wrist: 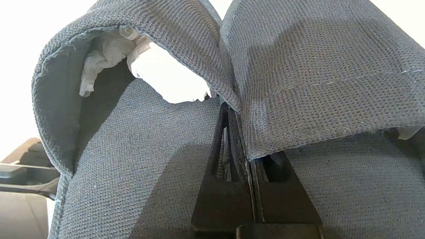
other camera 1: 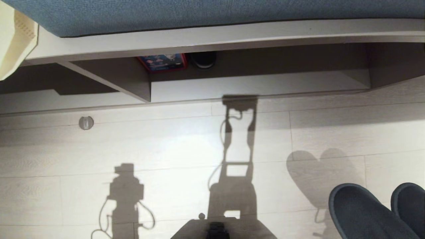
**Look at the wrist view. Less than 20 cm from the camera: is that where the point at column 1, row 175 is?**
nope

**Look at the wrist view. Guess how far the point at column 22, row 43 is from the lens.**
About 51.0 cm.

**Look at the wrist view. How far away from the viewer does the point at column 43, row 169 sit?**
Roughly 35.8 cm from the viewpoint.

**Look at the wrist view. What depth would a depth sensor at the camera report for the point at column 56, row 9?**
49.4 cm.

